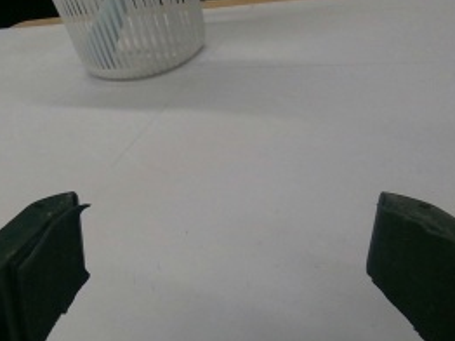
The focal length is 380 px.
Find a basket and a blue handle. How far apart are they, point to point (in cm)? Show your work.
Basket: pixel (132, 33), depth ~ 30.4 cm
Blue handle: pixel (108, 25), depth ~ 30.0 cm
Offset in the image plane ~ 2.0 cm
Depth offset = 30.4 - 30.0 = 0.4 cm
Total distance = sqrt(offset in the image plane**2 + depth offset**2) = sqrt(2.0**2 + 0.4**2) = 2.0 cm
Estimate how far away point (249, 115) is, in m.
0.251
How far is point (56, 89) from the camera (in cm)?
36.6
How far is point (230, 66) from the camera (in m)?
0.313
